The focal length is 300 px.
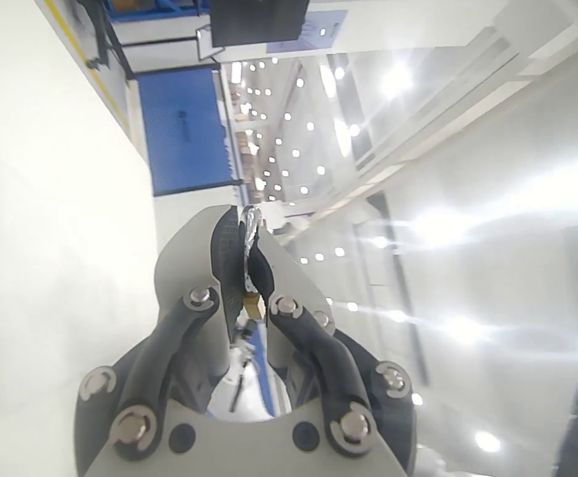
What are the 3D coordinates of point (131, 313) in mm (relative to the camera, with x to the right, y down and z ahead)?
(-300, 145, 533)

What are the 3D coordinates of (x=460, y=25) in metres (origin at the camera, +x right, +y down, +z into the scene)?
(2.218, -2.736, 3.838)

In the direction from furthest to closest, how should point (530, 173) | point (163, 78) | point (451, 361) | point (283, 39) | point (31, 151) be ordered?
point (451, 361)
point (530, 173)
point (163, 78)
point (283, 39)
point (31, 151)

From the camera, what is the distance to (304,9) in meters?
2.432

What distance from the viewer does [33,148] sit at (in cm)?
28.0

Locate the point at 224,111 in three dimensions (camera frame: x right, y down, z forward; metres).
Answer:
(-0.770, -1.538, 3.486)

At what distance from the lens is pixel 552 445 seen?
3.262 meters

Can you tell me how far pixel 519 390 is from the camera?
11.985 ft

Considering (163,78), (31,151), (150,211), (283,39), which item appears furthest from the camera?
(163,78)

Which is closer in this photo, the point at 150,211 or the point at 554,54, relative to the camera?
the point at 150,211

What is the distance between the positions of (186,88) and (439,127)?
3.699 meters

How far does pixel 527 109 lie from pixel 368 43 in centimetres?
220.3

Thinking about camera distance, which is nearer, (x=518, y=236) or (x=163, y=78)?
(x=163, y=78)

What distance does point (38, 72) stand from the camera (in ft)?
0.999

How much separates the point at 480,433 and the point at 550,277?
86.23 inches

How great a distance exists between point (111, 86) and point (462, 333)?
17.540 feet

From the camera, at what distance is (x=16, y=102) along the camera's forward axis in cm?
25.9

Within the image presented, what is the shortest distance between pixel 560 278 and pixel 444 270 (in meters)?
1.424

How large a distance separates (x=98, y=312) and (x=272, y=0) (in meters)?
2.730

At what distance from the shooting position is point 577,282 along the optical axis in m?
3.296

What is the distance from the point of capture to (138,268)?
2.034ft

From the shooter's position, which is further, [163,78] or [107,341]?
[163,78]

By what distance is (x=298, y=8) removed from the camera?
240.0 cm
